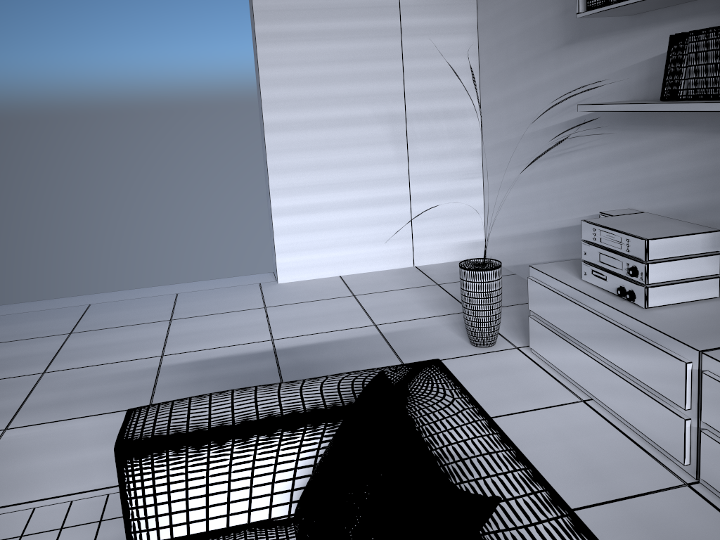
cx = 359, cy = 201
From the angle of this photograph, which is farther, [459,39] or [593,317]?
[459,39]

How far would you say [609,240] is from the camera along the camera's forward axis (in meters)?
2.52

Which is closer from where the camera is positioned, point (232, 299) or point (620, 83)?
point (620, 83)

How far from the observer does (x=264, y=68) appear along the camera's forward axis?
4.40 m

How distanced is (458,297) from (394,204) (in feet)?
3.30

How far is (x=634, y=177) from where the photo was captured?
3.06m

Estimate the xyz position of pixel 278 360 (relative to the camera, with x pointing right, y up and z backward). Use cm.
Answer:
(-42, -83, -324)

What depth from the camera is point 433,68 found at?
4.67 m

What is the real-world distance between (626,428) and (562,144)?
179 cm

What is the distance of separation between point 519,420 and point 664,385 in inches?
23.6

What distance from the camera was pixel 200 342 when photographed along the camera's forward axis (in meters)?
3.57

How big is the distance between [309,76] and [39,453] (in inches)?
115

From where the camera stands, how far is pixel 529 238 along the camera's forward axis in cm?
422

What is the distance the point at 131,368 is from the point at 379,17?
2890 millimetres

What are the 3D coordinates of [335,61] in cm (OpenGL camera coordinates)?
(-18, 101, -450)

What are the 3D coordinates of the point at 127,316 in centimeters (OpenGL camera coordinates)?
(-154, -77, -411)

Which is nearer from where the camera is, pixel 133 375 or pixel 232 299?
pixel 133 375

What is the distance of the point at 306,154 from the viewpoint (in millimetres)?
4552

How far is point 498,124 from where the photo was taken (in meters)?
4.52

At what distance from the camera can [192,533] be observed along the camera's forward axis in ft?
4.91

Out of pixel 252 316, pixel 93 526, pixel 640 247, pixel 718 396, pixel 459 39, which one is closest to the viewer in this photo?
pixel 718 396

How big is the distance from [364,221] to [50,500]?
9.60 ft

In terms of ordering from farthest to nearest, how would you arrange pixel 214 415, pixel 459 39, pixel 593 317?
1. pixel 459 39
2. pixel 593 317
3. pixel 214 415
